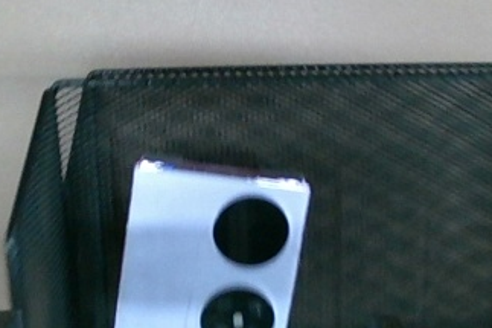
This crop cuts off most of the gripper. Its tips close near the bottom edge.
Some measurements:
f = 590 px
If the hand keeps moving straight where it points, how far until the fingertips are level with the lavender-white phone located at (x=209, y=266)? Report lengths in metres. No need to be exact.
Approx. 0.08m.
